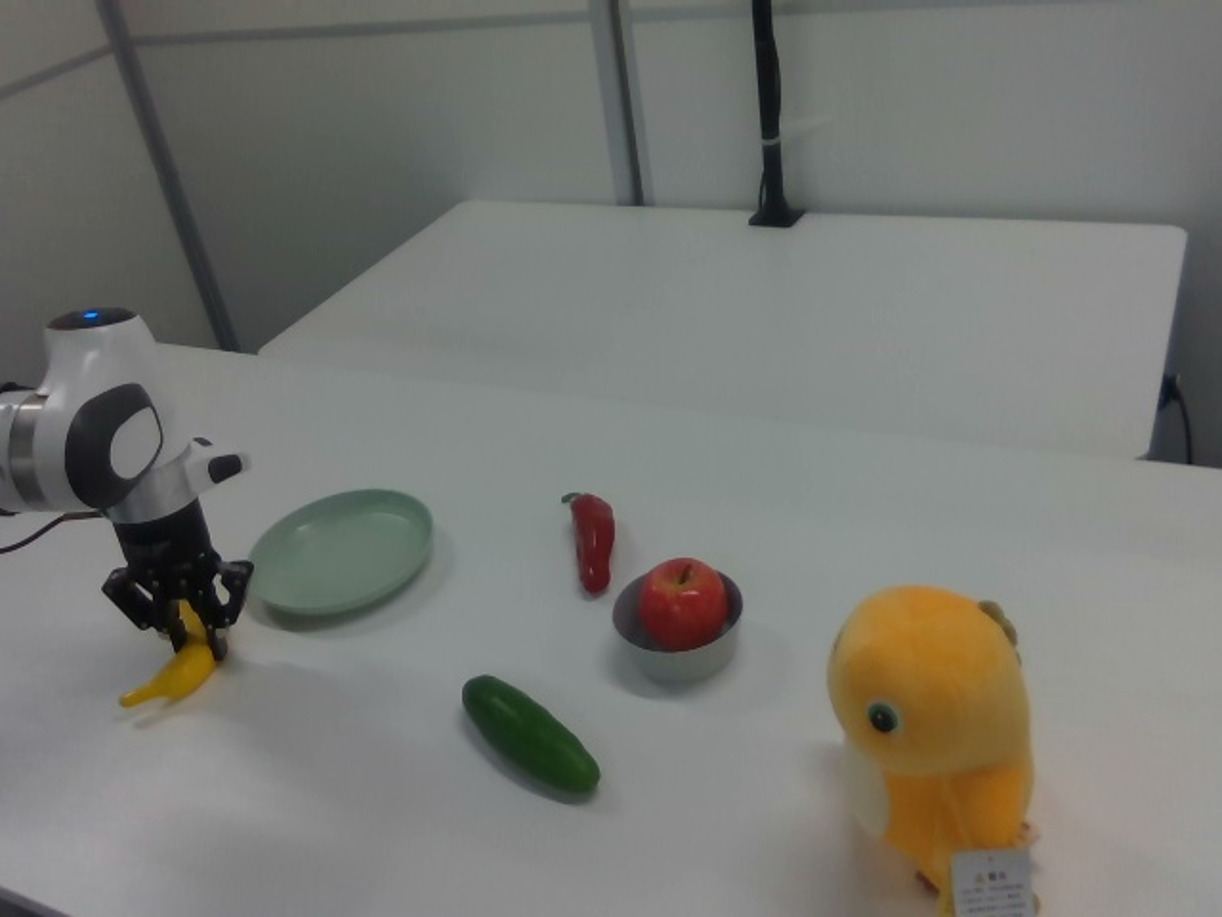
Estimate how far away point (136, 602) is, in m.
1.094
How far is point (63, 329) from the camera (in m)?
0.924
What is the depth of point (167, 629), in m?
1.103
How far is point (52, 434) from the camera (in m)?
0.869
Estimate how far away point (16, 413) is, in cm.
88.1
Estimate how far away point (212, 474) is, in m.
1.042
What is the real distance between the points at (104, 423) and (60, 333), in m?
0.096
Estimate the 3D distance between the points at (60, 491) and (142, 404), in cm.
9.5
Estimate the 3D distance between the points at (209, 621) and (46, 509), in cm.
23.4
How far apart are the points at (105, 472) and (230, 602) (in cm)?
23.6
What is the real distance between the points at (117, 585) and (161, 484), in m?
0.146
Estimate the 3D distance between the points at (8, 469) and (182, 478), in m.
0.161
